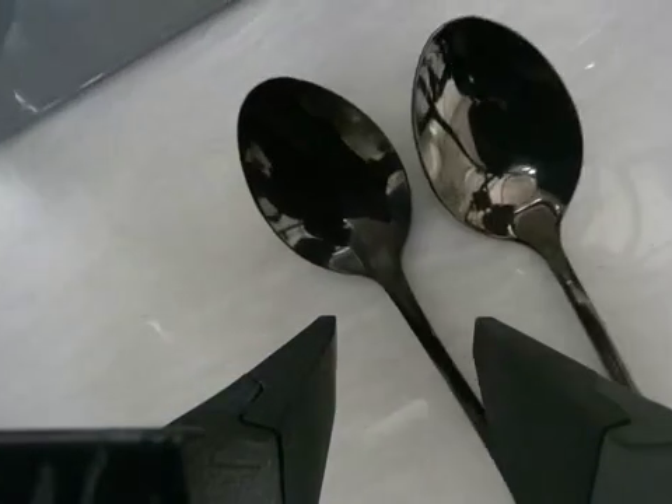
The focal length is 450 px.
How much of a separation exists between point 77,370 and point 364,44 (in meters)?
0.128

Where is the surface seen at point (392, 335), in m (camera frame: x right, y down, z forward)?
(0.015, 0.022, 0.117)

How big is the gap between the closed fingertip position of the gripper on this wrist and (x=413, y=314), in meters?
0.007

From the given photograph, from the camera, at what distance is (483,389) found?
9.5 cm

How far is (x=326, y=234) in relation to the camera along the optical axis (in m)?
0.113

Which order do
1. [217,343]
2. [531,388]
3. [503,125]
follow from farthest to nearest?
[217,343], [503,125], [531,388]

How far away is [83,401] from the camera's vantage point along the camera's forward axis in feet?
0.473

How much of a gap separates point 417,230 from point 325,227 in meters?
0.024

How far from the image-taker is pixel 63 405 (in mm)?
146

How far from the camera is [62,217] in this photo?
14.3cm

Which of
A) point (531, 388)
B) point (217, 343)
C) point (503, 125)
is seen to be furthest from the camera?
point (217, 343)

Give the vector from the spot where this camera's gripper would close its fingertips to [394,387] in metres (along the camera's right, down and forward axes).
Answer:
(-0.002, 0.015, 0.009)

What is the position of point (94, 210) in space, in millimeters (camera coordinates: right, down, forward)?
(-72, -12, 140)

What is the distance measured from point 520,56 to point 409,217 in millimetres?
44

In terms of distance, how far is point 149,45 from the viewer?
13.2 cm

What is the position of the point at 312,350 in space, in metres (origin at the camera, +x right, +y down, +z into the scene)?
(-0.004, 0.018, 0.084)

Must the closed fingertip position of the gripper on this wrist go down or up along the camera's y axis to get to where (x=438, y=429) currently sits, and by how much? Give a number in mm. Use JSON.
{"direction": "down", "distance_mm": 26}

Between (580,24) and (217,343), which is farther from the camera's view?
(217,343)

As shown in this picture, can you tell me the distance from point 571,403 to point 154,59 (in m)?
0.134

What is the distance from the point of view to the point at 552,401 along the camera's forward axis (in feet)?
0.221

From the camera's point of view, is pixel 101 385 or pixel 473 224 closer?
pixel 473 224

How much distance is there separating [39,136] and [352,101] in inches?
3.85

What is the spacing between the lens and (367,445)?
4.74 inches

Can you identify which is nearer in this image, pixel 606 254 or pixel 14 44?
pixel 606 254

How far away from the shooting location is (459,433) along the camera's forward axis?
114mm

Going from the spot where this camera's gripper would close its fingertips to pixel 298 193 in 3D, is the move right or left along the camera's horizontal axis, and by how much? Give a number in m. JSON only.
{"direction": "left", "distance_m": 0.027}

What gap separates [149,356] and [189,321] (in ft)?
0.058
